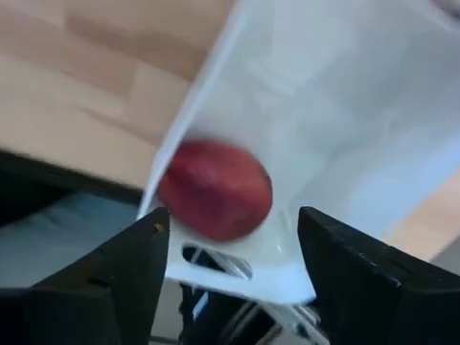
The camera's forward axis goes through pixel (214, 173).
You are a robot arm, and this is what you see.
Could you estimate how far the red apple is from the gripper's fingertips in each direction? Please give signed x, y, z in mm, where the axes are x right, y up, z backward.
(-9, 10, -83)
